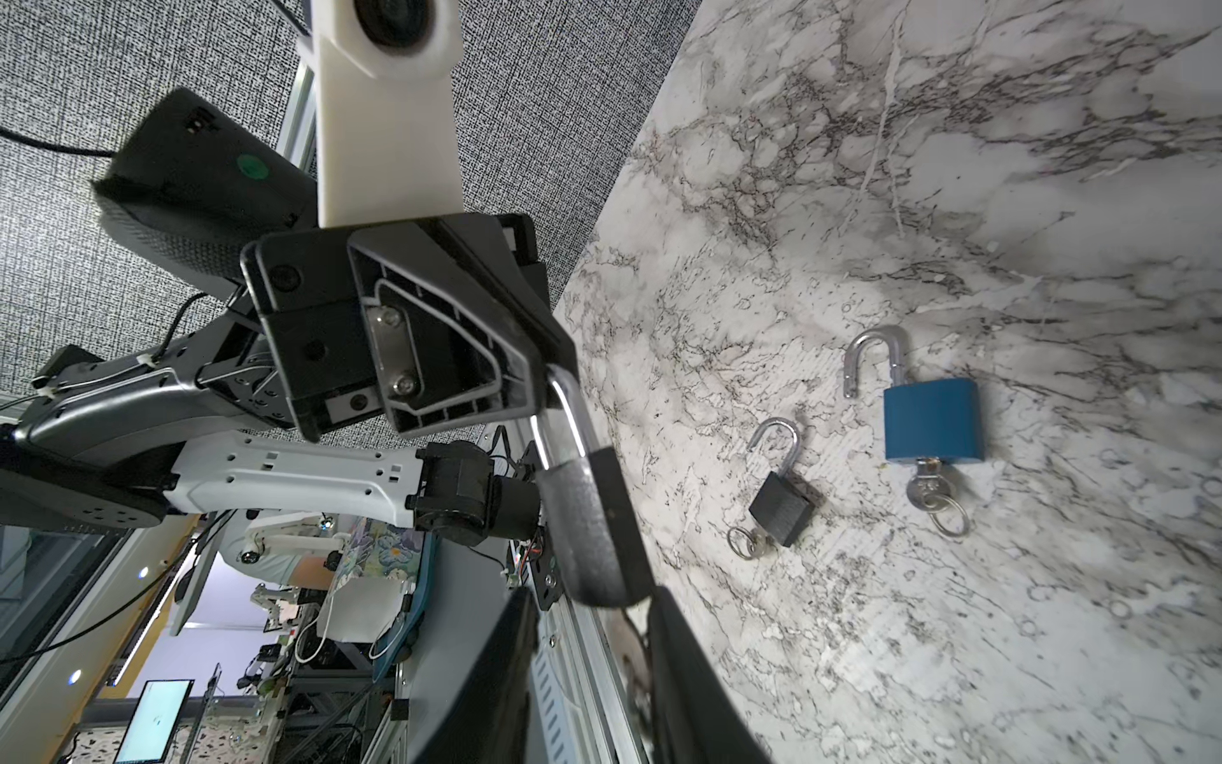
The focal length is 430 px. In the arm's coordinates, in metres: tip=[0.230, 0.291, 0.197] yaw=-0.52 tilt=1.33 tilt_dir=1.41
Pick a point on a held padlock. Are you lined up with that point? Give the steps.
Held padlock: pixel (581, 529)
Where the gripper would land if it went straight down: (949, 659)
Offset right in the picture ≈ 0.015 m, ignoring height (the point only appears left of the landing spot because of the viewpoint)
Offset up in the picture ≈ 0.011 m
Picture right, in the arm's axes = (cos(yaw), sin(yaw)) = (cos(-0.52), sin(-0.52)) = (0.868, -0.497)
Picture up, in the arm's axes = (-sin(yaw), cos(yaw)) = (0.497, 0.868)
Move = offset right · picture right + offset up · picture up = 0.015 · (0.868, -0.497) + 0.011 · (0.497, 0.868) = (0.018, 0.002) m
Goal = tip + move = (0.230, 0.291) + (0.018, 0.002) = (0.248, 0.293) m
Length of the move = √(0.018² + 0.002²) = 0.018 m
Lined up (within 0.02 m)? 0.018 < 0.02, so yes
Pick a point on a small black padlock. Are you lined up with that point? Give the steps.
Small black padlock: pixel (780, 507)
Where the gripper would land if it went straight down: (949, 659)
Offset right in the picture ≈ -0.049 m
Offset up in the picture ≈ 0.074 m
Picture right, in the arm's axes = (cos(yaw), sin(yaw)) = (cos(-0.52), sin(-0.52)) = (0.868, -0.497)
Picture up, in the arm's axes = (-sin(yaw), cos(yaw)) = (0.497, 0.868)
Move = offset right · picture right + offset up · picture up = -0.049 · (0.868, -0.497) + 0.074 · (0.497, 0.868) = (-0.006, 0.089) m
Goal = tip + move = (0.230, 0.291) + (-0.006, 0.089) = (0.224, 0.380) m
Length of the move = √((-0.006)² + 0.089²) = 0.089 m
Lined up (within 0.02 m)? 0.089 ≥ 0.02, so no
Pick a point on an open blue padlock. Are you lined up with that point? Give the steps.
Open blue padlock: pixel (933, 421)
Where the gripper would land if it went straight down: (949, 659)
Offset right in the picture ≈ 0.039 m, ignoring height (the point only appears left of the landing spot because of the viewpoint)
Offset up in the picture ≈ 0.083 m
Picture right, in the arm's axes = (cos(yaw), sin(yaw)) = (cos(-0.52), sin(-0.52)) = (0.868, -0.497)
Picture up, in the arm's axes = (-sin(yaw), cos(yaw)) = (0.497, 0.868)
Move = offset right · picture right + offset up · picture up = 0.039 · (0.868, -0.497) + 0.083 · (0.497, 0.868) = (0.075, 0.053) m
Goal = tip + move = (0.230, 0.291) + (0.075, 0.053) = (0.305, 0.344) m
Length of the move = √(0.075² + 0.053²) = 0.092 m
Lined up (within 0.02 m)? 0.092 ≥ 0.02, so no
